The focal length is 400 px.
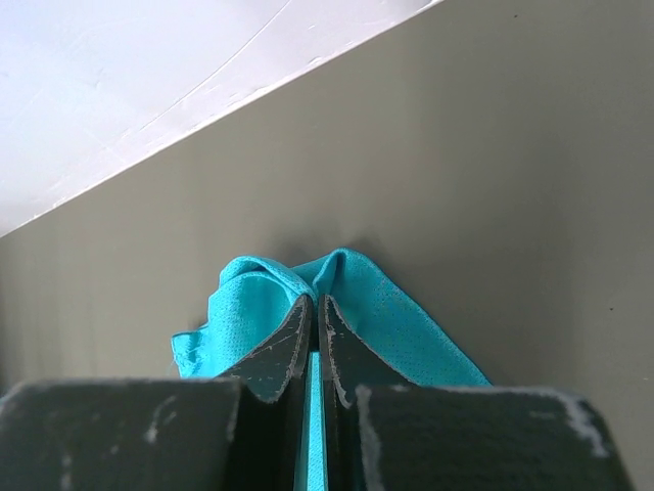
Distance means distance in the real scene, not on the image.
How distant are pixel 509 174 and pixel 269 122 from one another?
104mm

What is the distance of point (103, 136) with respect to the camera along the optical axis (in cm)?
20.9

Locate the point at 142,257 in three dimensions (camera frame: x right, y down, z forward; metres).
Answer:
(-0.112, 0.005, 0.243)

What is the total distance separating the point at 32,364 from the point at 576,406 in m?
0.460

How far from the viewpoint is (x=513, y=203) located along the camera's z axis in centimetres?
11.5

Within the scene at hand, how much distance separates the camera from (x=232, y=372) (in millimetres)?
79

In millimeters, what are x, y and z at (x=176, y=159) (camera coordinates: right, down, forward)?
(-83, -50, 220)

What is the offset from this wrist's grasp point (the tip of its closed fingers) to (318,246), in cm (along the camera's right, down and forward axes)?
(0.0, -2.1, 1.1)

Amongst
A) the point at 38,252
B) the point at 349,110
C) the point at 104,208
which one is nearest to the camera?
the point at 349,110

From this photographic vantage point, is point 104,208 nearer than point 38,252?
Yes

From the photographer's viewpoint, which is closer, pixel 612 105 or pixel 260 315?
pixel 612 105

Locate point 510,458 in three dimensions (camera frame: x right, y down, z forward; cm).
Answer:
(1.4, 1.6, 3.0)

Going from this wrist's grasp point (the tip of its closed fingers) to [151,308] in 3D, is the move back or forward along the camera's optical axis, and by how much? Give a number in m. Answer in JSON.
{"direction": "forward", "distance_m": 0.089}

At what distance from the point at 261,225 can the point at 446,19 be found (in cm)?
10.6

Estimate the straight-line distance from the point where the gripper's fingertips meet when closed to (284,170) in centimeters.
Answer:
5.9

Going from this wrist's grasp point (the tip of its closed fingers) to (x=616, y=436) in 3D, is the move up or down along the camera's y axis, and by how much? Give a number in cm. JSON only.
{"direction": "down", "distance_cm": 2.8}

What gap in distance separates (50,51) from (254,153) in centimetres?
8.1

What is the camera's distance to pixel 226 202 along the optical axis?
19.4 centimetres

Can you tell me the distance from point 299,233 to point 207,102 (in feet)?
0.251

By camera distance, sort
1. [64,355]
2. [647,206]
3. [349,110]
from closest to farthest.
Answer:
1. [647,206]
2. [349,110]
3. [64,355]

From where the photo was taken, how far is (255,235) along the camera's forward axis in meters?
0.181

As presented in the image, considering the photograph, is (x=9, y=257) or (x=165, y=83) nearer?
(x=165, y=83)

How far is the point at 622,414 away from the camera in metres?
0.100

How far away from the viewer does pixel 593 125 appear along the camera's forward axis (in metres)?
0.103

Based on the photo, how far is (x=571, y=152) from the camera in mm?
106

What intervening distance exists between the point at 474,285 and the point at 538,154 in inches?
1.64

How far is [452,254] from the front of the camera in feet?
0.415
